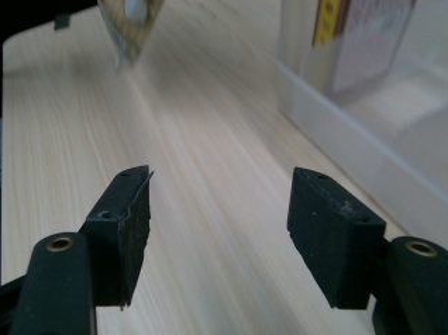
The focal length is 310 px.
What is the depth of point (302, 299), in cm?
16.0
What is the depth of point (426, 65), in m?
0.247
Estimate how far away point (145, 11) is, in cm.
22.6
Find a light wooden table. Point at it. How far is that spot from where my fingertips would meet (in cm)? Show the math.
Where the fingertips would meet: pixel (213, 189), depth ≈ 11.2 cm
Light wooden table: pixel (202, 131), depth ≈ 25.0 cm
Forward = object depth - fingertip depth = 25.0 - 11.2 = 13.8 cm
Right of the fingertips ≈ 0.2 cm
Down from the fingertips ≈ -3.7 cm
Distance = √(forward² + right² + down²) = √(13.8² + 0.2² + (-3.7)²) = 14.3 cm
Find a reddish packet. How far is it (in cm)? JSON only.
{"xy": [372, 31], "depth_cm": 19.9}
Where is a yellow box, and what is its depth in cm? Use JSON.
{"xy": [330, 19], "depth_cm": 18.9}
